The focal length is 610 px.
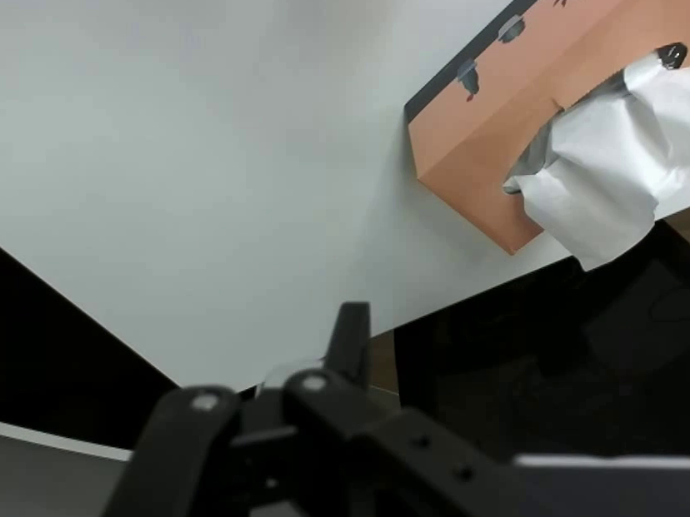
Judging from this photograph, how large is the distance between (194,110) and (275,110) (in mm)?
69

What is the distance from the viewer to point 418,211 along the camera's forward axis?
2.052 feet

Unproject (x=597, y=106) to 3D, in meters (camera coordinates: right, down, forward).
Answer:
(0.177, -0.107, 0.410)

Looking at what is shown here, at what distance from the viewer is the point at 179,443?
10.0cm

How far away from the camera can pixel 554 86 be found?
0.40 metres

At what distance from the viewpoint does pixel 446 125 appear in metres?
0.46

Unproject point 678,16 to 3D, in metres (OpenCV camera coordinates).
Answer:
(0.215, -0.157, 0.372)

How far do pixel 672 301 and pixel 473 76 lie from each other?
403mm

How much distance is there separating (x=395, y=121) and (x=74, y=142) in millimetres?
285

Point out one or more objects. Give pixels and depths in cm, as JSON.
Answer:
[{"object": "wipe box", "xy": [552, 80], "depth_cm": 40.1}]

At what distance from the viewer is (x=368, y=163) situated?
0.59 m

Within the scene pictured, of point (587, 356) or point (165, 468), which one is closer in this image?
point (165, 468)

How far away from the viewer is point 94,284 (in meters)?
0.69

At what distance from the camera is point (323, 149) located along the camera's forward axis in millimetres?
578

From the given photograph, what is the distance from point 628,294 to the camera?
0.72m

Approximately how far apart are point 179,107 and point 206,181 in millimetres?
77

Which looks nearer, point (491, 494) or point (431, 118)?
point (491, 494)

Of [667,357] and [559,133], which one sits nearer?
[559,133]
